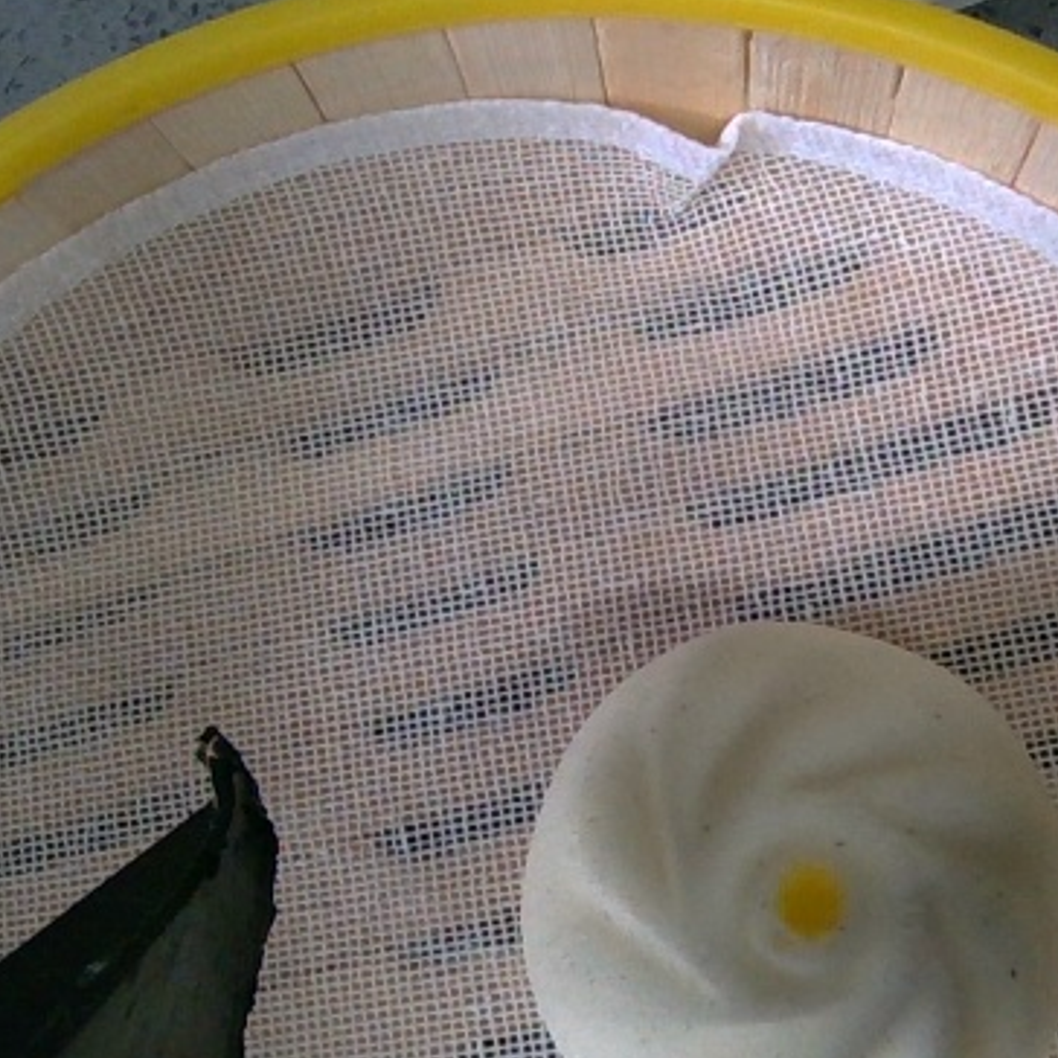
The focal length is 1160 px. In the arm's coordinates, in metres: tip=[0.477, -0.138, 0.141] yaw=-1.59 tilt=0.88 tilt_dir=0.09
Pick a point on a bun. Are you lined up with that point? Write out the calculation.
Bun: at (792, 951)
Where the gripper would land if it went straight down: (739, 831)
Offset right in the picture ≈ 0.005 m
Offset up in the picture ≈ -0.010 m
Picture right, in the arm's axes = (cos(yaw), sin(yaw)) = (cos(-1.59), sin(-1.59)) = (-0.019, -1.000)
Picture up, in the arm's axes = (-sin(yaw), cos(yaw)) = (1.000, -0.019)
Move = offset right · picture right + offset up · picture up = 0.005 · (-0.019, -1.000) + (-0.010) · (1.000, -0.019) = (-0.010, -0.005) m
New position = tip + move = (0.477, -0.138) + (-0.010, -0.005) = (0.467, -0.143) m
Length of the move = √((-0.010)² + (-0.005)²) = 0.011 m
Lined up (within 0.02 m)? 0.011 < 0.02, so yes
